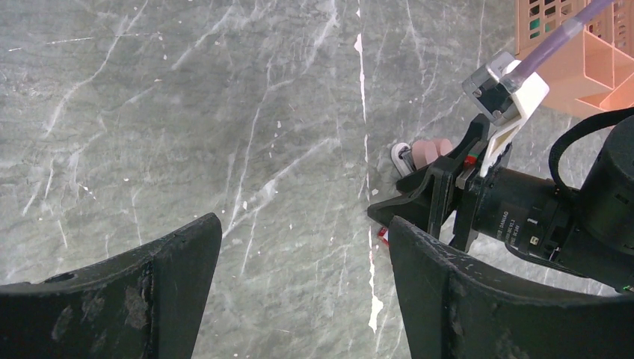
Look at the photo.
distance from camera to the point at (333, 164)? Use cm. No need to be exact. Roughly 33 cm
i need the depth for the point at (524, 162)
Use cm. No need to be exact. Roughly 49 cm
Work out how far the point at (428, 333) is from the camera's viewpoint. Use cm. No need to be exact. Roughly 10 cm
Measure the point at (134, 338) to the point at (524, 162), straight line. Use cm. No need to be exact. Roughly 56 cm
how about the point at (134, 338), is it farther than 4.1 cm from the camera Yes
